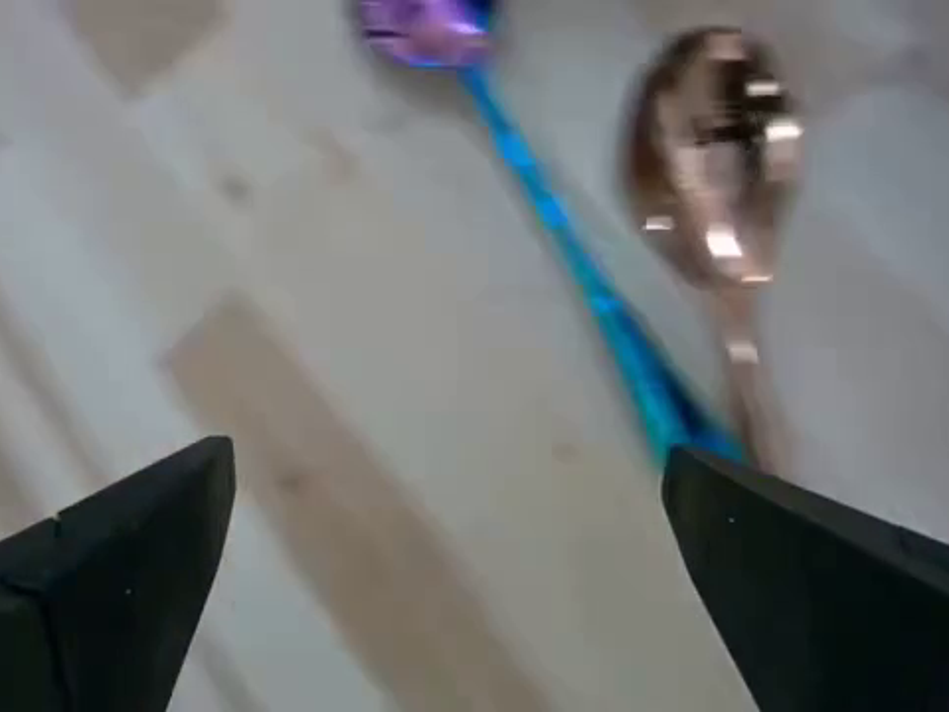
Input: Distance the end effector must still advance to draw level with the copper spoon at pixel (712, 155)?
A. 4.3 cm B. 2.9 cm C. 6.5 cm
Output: C
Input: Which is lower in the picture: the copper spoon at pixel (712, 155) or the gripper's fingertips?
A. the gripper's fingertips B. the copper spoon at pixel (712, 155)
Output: A
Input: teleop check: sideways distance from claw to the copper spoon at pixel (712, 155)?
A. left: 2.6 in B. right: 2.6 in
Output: B
